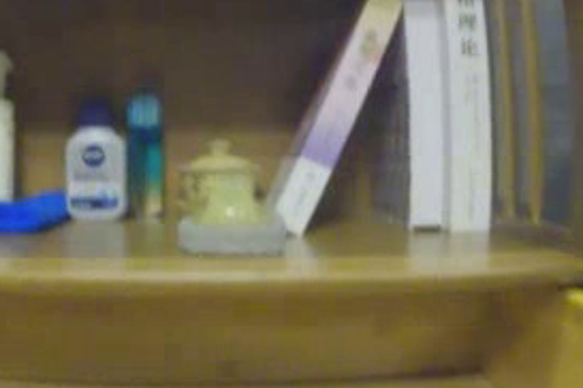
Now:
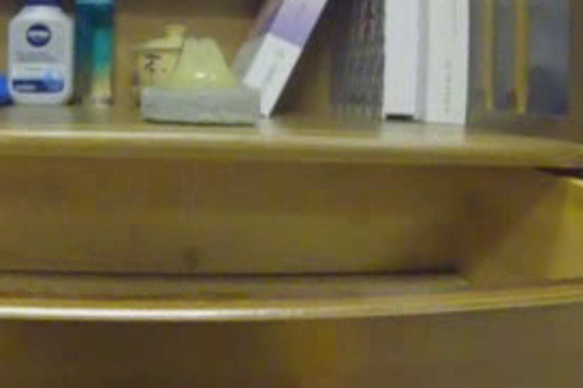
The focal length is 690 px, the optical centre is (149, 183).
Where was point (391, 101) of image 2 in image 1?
[419, 214]
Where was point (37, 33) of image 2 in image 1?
[92, 154]
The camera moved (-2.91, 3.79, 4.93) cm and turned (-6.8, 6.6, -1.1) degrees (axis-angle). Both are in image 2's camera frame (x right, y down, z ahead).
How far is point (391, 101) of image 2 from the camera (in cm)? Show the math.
Same point in image 1: (419, 214)
Lens distortion: too large to triangulate
Depth by eye ≈ 51.1 cm
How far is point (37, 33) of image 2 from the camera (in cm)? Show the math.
Same point in image 1: (92, 154)
Lens distortion: too large to triangulate
Depth by eye ≈ 61.5 cm
